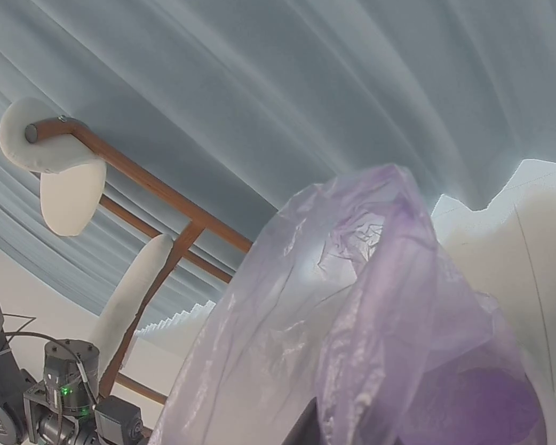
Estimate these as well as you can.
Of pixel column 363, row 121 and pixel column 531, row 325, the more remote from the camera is pixel column 363, row 121.
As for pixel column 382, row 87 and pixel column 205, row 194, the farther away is pixel column 205, row 194.
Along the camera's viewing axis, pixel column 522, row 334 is 275 mm out.
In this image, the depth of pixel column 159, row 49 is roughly 464 mm.
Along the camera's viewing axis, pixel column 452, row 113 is 358 mm out.
